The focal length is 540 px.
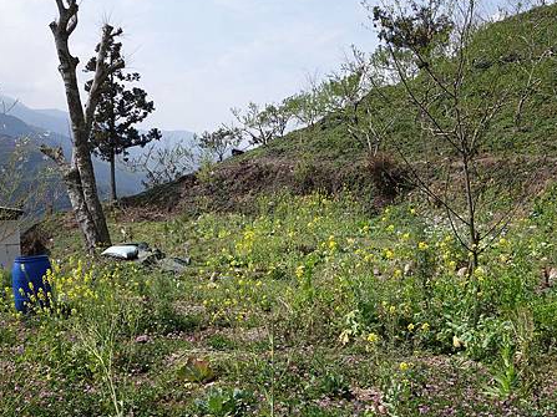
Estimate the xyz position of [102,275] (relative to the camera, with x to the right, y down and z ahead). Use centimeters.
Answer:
(-182, 70, 559)

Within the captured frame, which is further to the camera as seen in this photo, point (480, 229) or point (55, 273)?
point (480, 229)

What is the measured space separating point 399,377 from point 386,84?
38.9ft

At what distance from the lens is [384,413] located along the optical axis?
2.86 meters

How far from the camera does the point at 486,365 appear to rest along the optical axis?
11.4 ft

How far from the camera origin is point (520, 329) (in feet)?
11.1

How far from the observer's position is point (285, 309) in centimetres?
447

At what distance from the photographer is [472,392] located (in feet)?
10.0

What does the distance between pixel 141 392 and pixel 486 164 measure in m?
9.67

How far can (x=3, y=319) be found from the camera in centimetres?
526

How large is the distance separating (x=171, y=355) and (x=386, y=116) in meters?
13.2

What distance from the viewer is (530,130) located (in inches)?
490

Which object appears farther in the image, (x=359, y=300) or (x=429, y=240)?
(x=429, y=240)

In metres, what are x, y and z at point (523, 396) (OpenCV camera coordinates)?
(1.32, 1.02, 2.93)

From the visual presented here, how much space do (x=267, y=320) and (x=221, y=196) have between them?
10723 mm

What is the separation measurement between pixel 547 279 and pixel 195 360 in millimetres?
3515

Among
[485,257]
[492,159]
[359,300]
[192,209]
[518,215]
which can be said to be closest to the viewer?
[359,300]

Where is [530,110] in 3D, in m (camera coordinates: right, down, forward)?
(6.04, -2.36, 13.21)

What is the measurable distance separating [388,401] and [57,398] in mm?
1978

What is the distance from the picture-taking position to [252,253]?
7719 millimetres

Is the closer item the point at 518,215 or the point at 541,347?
the point at 541,347

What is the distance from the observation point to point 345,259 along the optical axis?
18.6 ft

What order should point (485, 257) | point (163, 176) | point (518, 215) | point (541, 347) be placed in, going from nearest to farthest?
point (541, 347) < point (485, 257) < point (518, 215) < point (163, 176)
